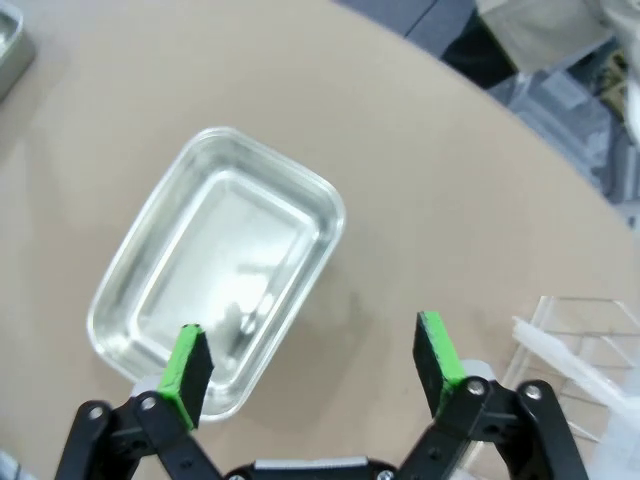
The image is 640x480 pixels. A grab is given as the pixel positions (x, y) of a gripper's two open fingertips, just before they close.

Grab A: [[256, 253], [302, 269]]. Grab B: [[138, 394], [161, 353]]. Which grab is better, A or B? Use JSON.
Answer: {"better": "B", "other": "too_narrow"}

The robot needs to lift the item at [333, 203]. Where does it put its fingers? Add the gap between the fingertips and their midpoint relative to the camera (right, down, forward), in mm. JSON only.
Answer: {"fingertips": [[292, 272], [319, 301]], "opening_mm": 30, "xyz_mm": [-11, 29, 272]}

